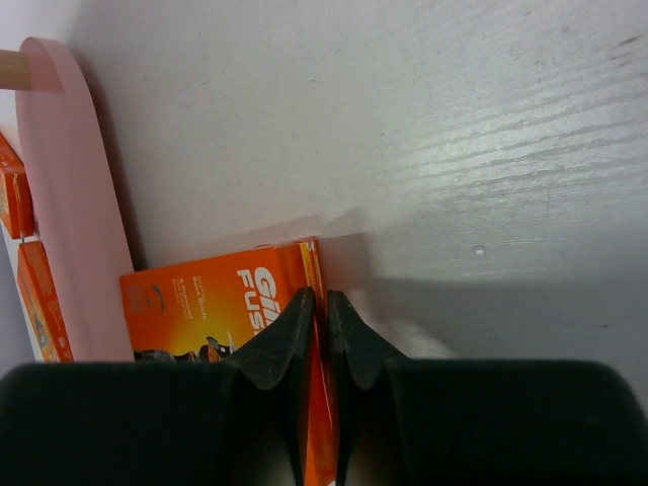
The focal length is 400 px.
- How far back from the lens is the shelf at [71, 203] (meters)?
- 0.307 m
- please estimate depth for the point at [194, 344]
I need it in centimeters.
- 20.7 cm
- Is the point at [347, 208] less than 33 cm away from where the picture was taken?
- yes
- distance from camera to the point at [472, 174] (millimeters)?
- 118 mm
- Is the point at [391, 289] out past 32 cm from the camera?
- no
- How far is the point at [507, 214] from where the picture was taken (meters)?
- 0.113 m
